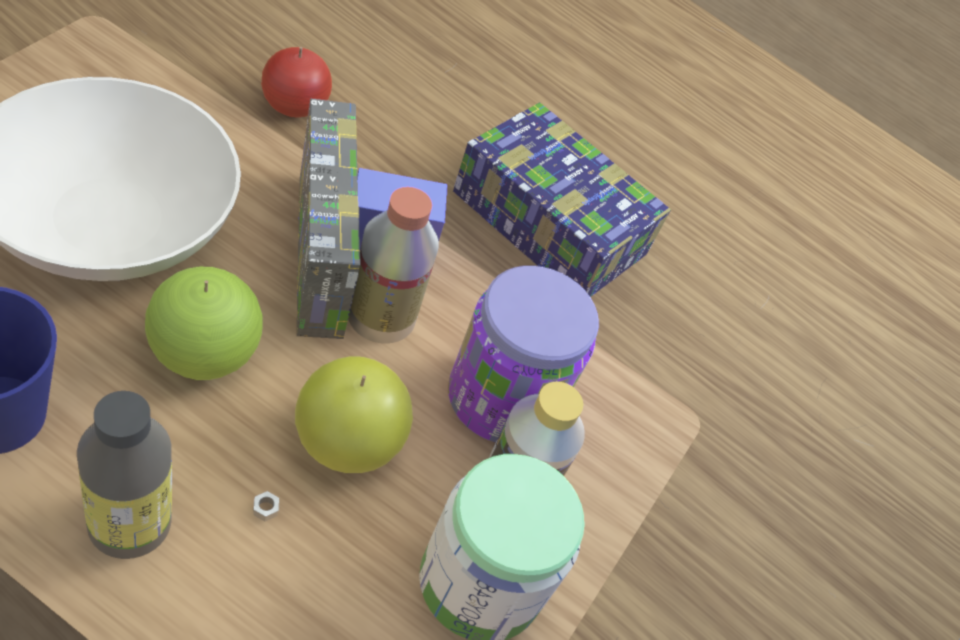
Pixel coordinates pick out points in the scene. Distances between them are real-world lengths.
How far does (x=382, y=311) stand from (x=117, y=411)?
24.7cm

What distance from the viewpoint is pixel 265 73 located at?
909mm

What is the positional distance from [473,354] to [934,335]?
486 mm

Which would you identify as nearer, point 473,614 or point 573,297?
point 473,614

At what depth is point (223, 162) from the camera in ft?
2.721

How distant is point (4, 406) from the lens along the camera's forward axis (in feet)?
2.065

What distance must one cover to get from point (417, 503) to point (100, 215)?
341 millimetres

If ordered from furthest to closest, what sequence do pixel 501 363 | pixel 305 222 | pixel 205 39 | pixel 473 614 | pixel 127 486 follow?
pixel 205 39 > pixel 305 222 > pixel 501 363 > pixel 473 614 > pixel 127 486

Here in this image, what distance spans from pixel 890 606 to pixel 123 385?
0.584 m

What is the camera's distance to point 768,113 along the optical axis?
111.2 cm

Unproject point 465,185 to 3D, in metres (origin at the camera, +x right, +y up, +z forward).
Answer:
(-0.013, 0.118, 0.915)

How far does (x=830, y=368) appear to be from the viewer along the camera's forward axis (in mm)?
909

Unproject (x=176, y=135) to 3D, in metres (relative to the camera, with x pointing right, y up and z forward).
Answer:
(-0.248, 0.151, 0.852)

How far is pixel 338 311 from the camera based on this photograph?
2.547 ft

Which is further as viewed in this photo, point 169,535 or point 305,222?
point 305,222

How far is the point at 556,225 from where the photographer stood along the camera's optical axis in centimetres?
85.8

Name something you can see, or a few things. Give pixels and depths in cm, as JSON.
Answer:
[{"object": "jar", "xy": [520, 345], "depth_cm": 69.6}]

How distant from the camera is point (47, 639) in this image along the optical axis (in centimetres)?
134.9
